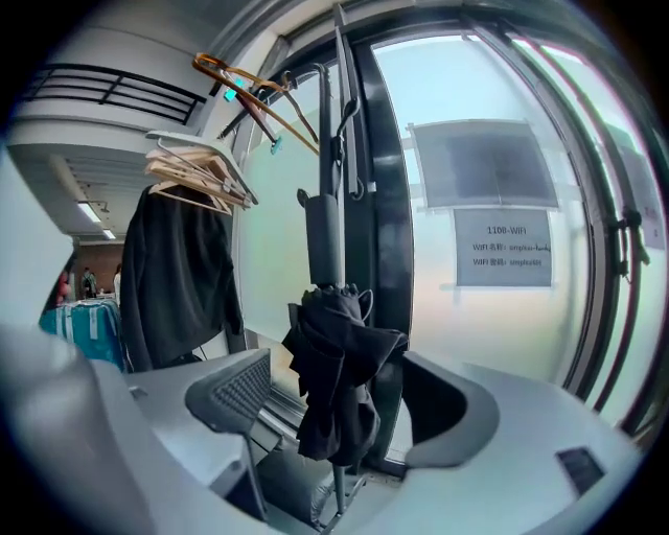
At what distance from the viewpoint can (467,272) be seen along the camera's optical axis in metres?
0.34

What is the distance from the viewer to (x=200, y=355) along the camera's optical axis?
0.71m

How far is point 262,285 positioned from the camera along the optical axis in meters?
0.81

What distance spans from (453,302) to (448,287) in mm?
42

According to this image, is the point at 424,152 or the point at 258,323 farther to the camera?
the point at 258,323

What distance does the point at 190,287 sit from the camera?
520 millimetres

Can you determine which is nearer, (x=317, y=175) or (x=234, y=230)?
(x=317, y=175)

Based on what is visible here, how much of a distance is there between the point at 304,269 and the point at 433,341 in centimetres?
52.1

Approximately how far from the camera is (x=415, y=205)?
16.05 inches

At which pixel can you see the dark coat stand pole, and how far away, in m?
(340, 137), 0.179 m

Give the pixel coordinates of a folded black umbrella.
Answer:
[336, 387]

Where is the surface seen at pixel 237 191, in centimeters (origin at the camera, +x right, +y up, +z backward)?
(-34.5, 28.0, -47.4)

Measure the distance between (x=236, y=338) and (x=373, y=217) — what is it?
1120 millimetres

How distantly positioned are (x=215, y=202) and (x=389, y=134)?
796mm

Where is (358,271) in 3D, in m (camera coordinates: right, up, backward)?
(0.064, -0.002, -0.434)

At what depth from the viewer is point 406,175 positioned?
0.41 meters

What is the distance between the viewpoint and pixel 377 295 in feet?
1.46

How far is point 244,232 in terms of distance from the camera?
2.980 feet

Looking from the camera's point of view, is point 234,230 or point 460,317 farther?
point 234,230
